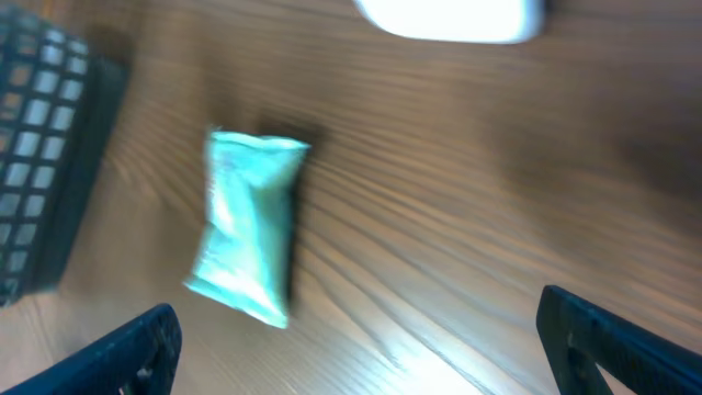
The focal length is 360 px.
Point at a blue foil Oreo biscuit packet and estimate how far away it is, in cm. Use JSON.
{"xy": [239, 272], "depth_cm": 23.5}
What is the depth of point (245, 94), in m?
0.302
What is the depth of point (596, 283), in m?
0.151
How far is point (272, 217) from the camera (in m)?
0.231
